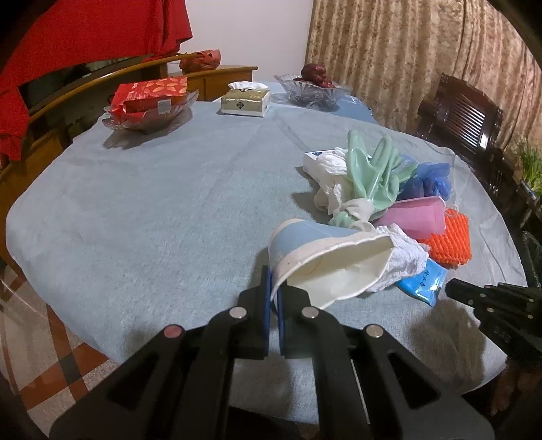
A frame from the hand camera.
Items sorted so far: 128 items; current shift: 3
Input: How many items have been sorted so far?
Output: 128 items
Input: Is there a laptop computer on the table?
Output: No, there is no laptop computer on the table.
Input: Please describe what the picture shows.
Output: A black gripper reaches over a table with a blue-grey covering towards a pile of crumpled, colourful items, with bowls, a tissue box, patterned curtains and dark chairs in the background.
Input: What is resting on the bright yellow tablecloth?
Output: The tablecloth is blue-grey rather than yellow, and a pile of crumpled, variously coloured items rests on it.
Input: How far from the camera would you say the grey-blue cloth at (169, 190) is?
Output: 261 millimeters
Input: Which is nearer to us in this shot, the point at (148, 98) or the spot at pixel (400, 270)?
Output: the spot at pixel (400, 270)
